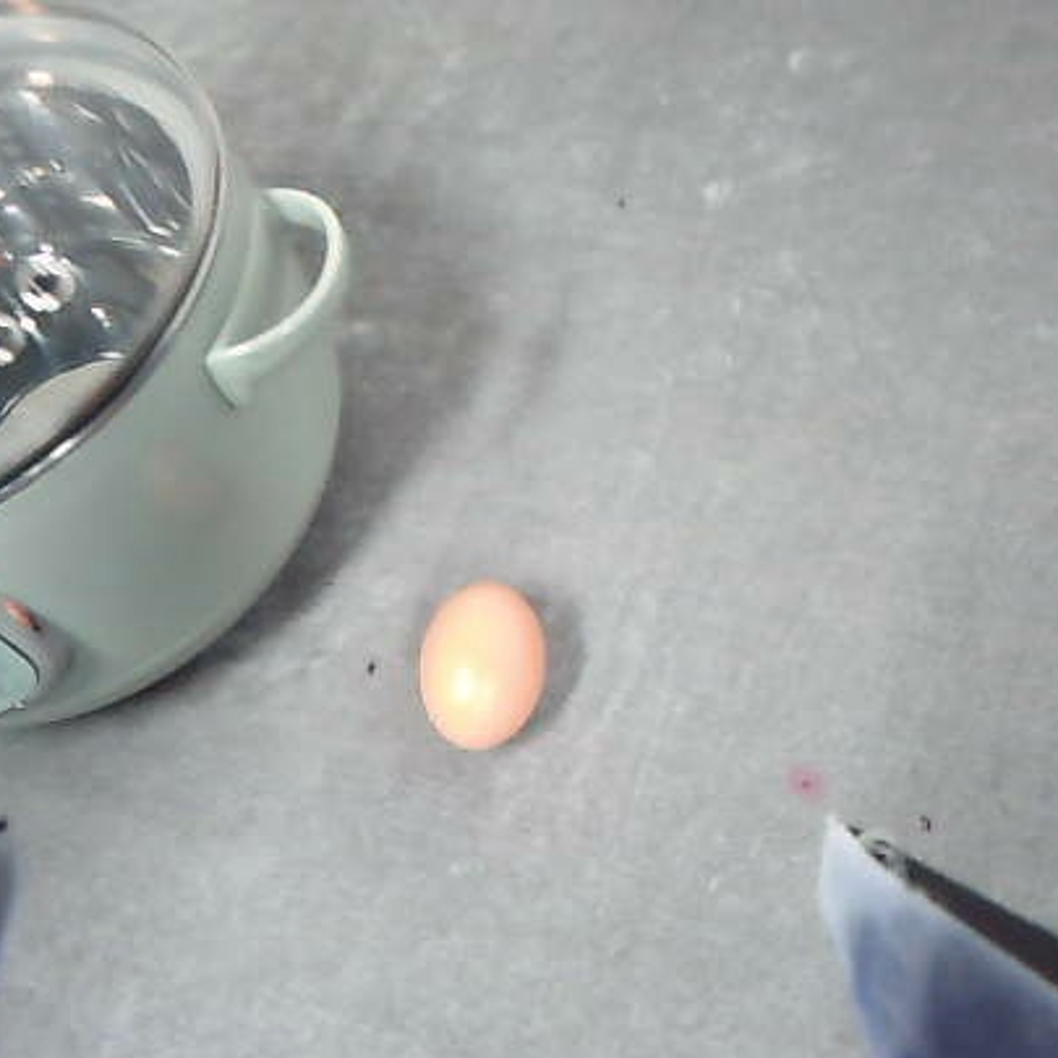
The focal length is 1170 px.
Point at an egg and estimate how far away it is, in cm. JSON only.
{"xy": [481, 664], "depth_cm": 38.4}
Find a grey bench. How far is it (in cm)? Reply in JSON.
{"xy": [845, 395], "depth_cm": 43.8}
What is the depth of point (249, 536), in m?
0.410
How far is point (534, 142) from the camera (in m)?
0.534
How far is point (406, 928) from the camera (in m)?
0.386
